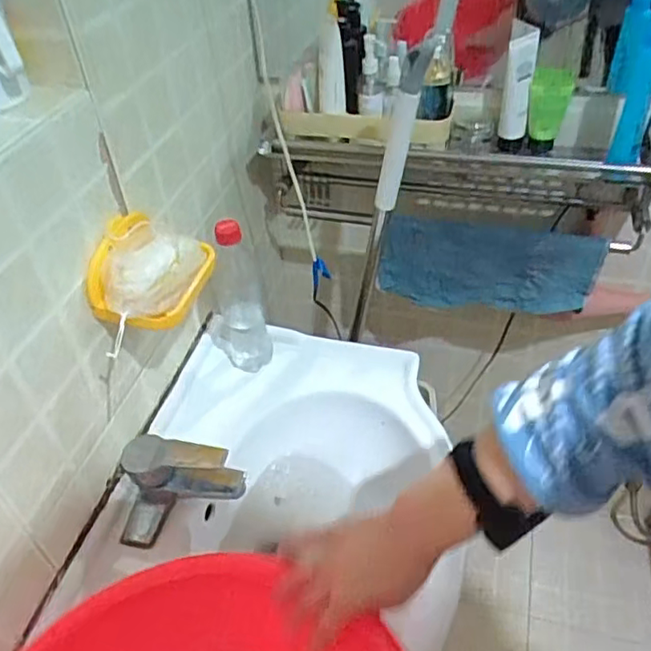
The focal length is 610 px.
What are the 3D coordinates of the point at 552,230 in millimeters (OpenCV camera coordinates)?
(345, -144, 926)

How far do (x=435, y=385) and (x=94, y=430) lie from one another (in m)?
0.815

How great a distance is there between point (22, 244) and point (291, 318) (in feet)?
2.717

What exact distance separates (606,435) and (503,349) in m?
0.776

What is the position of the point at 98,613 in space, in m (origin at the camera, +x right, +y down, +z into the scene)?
(-0.204, 0.258, 0.546)

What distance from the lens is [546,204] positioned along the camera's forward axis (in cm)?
96.1

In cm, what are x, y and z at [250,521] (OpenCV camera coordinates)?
(-10.0, 26.1, 81.3)

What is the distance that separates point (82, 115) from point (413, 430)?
52.4 centimetres

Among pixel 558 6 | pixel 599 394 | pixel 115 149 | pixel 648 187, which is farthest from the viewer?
pixel 558 6

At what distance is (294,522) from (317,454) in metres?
0.094

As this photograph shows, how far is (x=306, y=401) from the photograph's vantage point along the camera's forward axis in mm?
848

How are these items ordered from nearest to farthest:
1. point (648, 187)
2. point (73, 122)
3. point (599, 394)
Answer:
point (599, 394) → point (73, 122) → point (648, 187)

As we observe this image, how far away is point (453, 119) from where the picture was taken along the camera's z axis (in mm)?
863

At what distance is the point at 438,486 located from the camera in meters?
0.475

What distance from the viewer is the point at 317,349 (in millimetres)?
872

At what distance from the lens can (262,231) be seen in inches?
42.85

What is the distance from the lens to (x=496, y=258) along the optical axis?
0.934 m

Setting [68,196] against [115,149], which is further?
[115,149]

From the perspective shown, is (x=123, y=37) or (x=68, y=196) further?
(x=123, y=37)

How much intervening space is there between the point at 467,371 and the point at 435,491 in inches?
31.48

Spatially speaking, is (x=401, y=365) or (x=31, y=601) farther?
(x=401, y=365)

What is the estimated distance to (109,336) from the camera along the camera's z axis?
0.666 metres

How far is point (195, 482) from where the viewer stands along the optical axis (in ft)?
2.231
